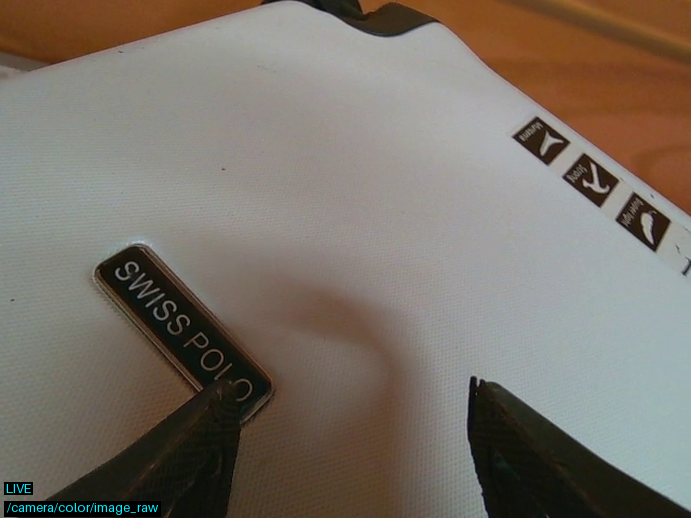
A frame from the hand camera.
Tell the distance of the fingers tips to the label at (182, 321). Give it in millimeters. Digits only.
57
